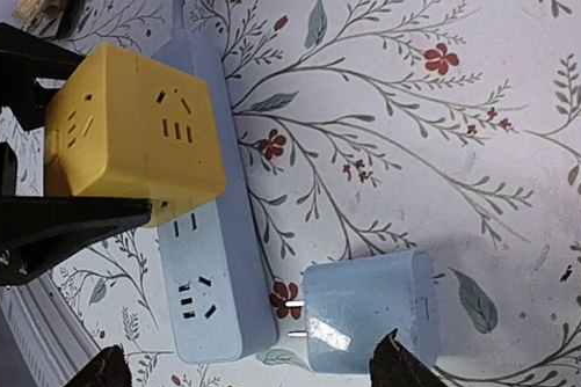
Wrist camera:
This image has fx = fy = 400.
gripper advance needed to reach the power strip seen at (209, 283):
66mm
the power strip seen at (209, 283) left/right of gripper:
Left
distance, fingertips to the yellow cube seen at (133, 132):
88mm
end effector to the plug seen at (371, 315) axial:
23mm
fingertip-to-plug seen at (371, 315) lateral offset:
39mm to the right
